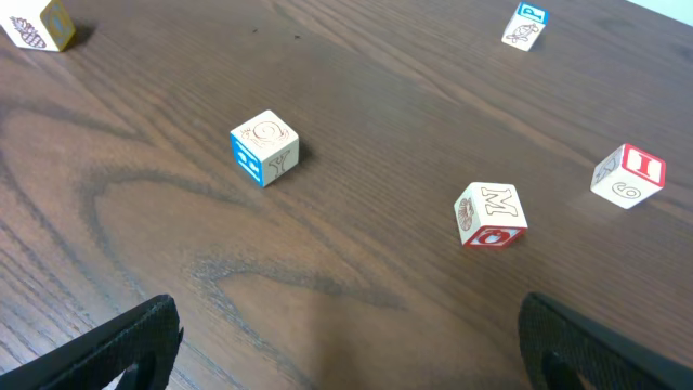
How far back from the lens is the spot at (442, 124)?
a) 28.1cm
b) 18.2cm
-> a
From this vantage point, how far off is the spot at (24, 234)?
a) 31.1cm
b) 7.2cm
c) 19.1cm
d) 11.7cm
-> c
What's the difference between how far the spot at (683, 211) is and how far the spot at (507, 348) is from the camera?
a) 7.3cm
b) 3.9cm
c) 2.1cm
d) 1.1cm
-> a
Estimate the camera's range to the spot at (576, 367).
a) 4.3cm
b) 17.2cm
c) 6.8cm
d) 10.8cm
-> c
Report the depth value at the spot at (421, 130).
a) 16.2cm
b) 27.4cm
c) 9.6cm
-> b
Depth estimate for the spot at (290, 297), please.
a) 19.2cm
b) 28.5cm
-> a
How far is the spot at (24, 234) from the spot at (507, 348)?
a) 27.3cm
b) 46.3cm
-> a
